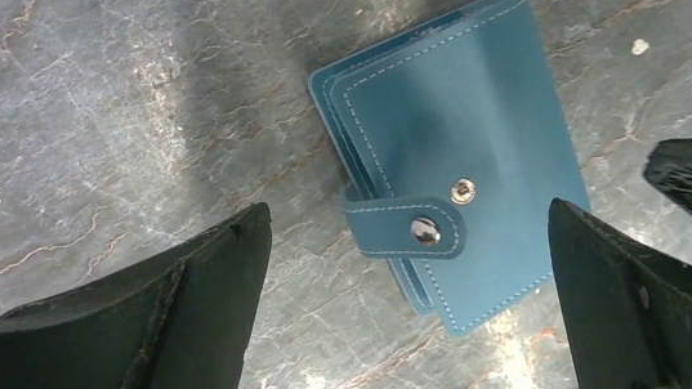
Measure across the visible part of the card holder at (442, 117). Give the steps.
Actual span ≈ 8.5 cm
Opposite edges: (343, 205), (569, 136)
Span in the image = √((569 - 343)² + (205 - 136)²) = 236 px
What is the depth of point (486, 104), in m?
0.166
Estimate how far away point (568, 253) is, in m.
0.131
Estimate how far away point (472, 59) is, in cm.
16.1
